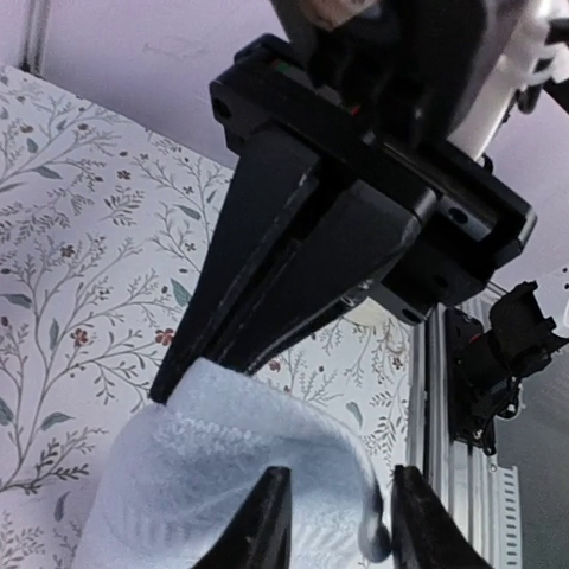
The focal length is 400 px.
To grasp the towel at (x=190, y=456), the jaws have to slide left.
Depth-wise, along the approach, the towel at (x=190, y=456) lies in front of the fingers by 0.2 in.
